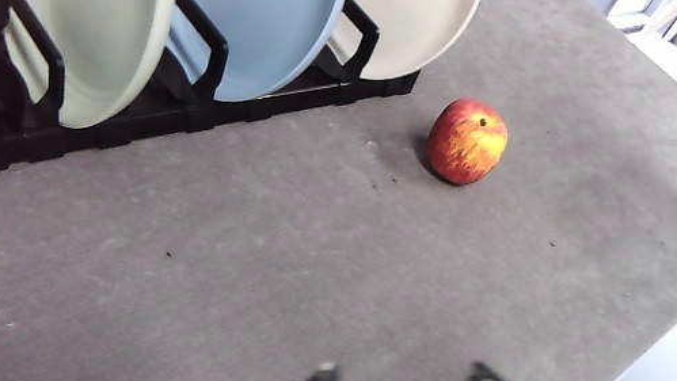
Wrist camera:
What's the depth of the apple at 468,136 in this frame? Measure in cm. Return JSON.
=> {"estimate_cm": 54.2}
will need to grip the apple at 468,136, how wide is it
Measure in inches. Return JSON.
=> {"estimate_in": 2.6}
